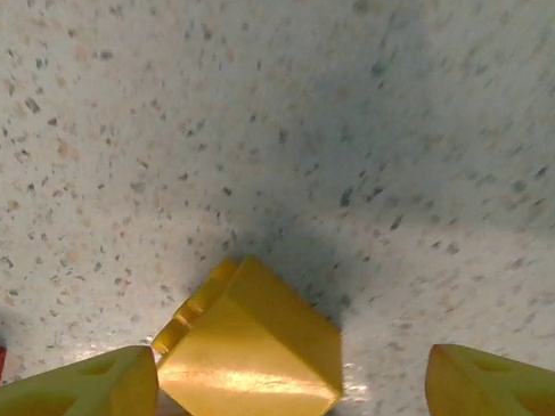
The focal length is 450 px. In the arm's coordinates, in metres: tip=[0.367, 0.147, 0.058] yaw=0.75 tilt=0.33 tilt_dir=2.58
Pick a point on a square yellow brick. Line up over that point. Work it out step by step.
Square yellow brick: pixel (251, 363)
Spot straight below the gripper: (297, 330)
Error right in the image ≈ -0.010 m
Error up in the image ≈ -0.005 m
Image right, in the arm's axes = (cos(yaw), sin(yaw)) = (cos(0.75), sin(0.75)) = (0.732, 0.682)
Image up, in the arm's axes = (-sin(yaw), cos(yaw)) = (-0.682, 0.732)
Move = error right * image right + error up * image up = -0.010 * (0.732, 0.682) + (-0.005) * (-0.682, 0.732) = (-0.004, -0.010) m
Target = tip + move = (0.367, 0.147) + (-0.004, -0.010) = (0.363, 0.137) m
Distance to move = sqrt((-0.004)^2 + (-0.010)^2) = 0.011 m
Lined up to begin with (within 0.02 m)? 0.011 < 0.02, so yes
